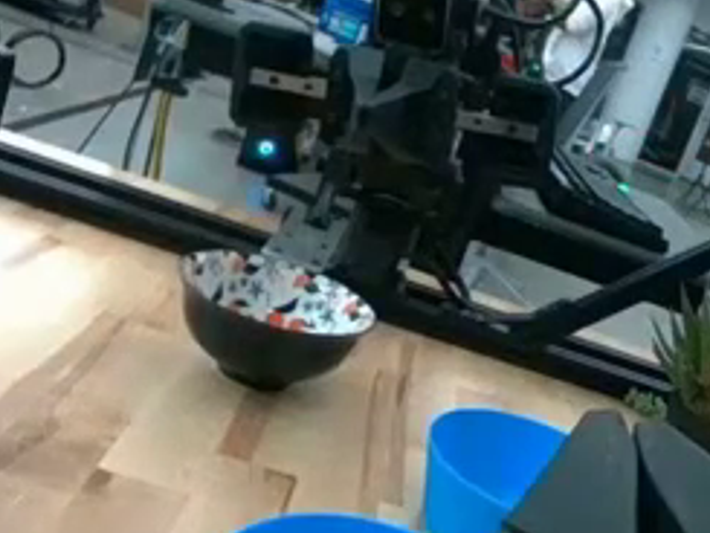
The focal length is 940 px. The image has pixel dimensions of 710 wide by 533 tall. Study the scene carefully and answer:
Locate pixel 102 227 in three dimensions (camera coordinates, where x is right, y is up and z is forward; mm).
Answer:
(-245, 38, 1022)

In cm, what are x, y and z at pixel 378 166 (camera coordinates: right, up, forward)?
(2.2, 7.9, 75.8)

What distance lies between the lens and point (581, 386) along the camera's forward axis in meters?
1.035

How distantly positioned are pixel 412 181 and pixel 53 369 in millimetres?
292

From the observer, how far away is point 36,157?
1.144m

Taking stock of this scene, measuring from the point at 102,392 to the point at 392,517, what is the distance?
20.7cm

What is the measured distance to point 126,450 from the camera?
59.6cm

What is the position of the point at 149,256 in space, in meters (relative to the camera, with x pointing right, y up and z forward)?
(-0.193, 0.009, 0.980)

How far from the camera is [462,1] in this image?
0.623 m

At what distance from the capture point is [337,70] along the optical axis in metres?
0.620

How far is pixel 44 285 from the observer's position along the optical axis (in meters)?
0.817

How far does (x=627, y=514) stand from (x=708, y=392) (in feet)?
2.602

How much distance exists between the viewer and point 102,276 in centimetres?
88.3

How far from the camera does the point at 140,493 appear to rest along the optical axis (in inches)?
21.76

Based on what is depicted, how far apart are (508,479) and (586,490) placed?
512mm

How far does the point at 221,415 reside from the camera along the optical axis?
0.679 metres

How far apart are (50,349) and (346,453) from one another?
21.4 centimetres
